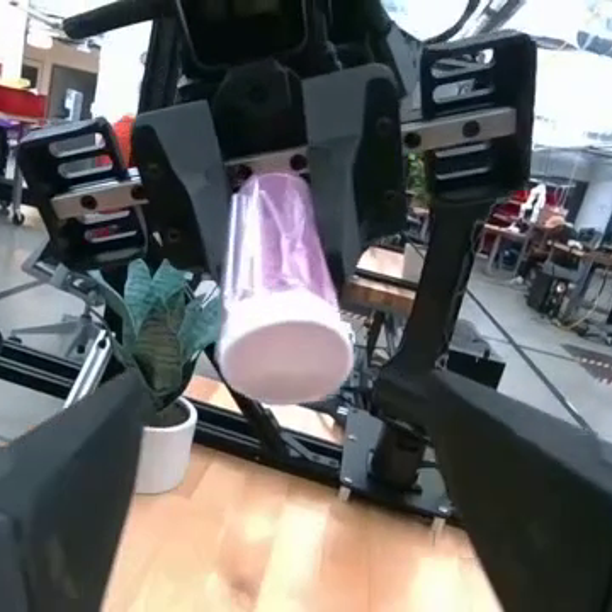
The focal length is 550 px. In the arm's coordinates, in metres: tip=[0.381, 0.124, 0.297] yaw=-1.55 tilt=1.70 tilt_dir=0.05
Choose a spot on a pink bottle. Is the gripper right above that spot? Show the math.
Pink bottle: pixel (279, 289)
Spot straight below the gripper: (296, 394)
Gap right in the image ≈ -0.007 m
Gap up in the image ≈ 0.010 m
Image right, in the arm's axes = (cos(yaw), sin(yaw)) = (cos(-1.55), sin(-1.55)) = (0.021, -1.000)
Image up, in the arm's axes = (-sin(yaw), cos(yaw)) = (1.000, 0.021)
Move = gap right × image right + gap up × image up = -0.007 × (0.021, -1.000) + 0.010 × (1.000, 0.021) = (0.010, 0.007) m
Target = tip + move = (0.381, 0.124) + (0.010, 0.007) = (0.391, 0.131) m
Length of the move = √(0.010² + 0.007²) = 0.012 m
Lined up (within 0.02 m)? 0.012 < 0.02, so yes
